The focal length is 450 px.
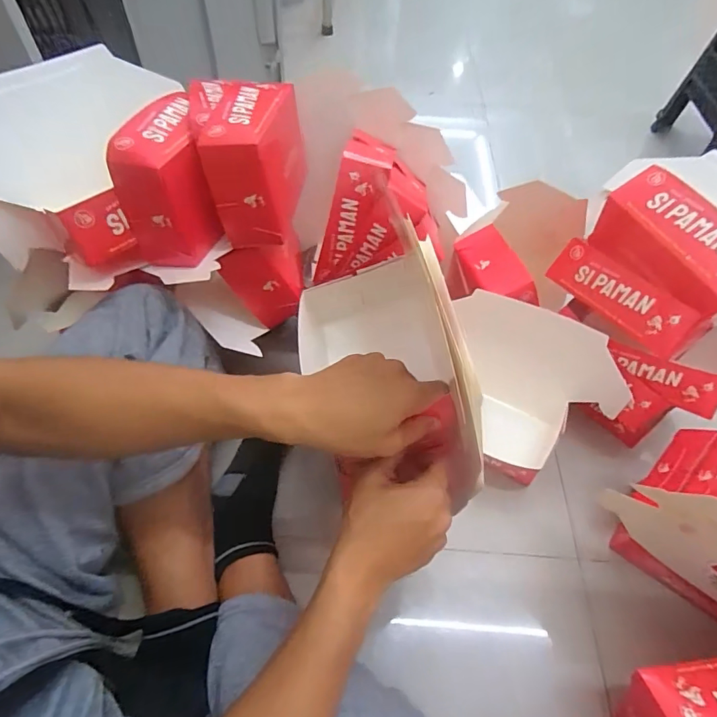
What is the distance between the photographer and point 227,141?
0.424m

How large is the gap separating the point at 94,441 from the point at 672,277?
1.873 ft

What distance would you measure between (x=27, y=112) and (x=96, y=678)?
57.6cm

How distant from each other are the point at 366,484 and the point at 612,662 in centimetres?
36.4

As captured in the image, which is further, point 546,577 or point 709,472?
point 546,577

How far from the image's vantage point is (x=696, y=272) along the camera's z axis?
1.541 ft

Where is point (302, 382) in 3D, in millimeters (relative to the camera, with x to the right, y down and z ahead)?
(-43, 18, 349)

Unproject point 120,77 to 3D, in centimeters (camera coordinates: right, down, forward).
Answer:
(-28.4, -33.5, 54.1)

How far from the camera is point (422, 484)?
360mm

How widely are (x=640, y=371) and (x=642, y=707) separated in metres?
0.339

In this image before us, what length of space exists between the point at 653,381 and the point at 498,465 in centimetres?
20.7

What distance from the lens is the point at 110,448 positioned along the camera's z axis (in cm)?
34.0

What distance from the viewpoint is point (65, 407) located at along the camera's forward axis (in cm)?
32.7

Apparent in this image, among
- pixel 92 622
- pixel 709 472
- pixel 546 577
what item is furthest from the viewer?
pixel 546 577

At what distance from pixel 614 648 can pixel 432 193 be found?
1.935 feet

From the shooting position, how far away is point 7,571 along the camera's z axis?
392 mm

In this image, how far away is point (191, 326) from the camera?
1.691ft

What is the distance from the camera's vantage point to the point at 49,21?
3.064ft

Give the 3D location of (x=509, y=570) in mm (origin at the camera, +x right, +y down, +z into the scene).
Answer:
(180, 253, 542)

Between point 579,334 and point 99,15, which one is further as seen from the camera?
point 99,15

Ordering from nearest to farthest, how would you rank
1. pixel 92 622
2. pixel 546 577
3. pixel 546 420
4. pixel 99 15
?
pixel 92 622
pixel 546 577
pixel 546 420
pixel 99 15

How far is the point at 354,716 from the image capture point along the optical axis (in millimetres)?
332

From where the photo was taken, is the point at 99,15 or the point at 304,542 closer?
the point at 304,542
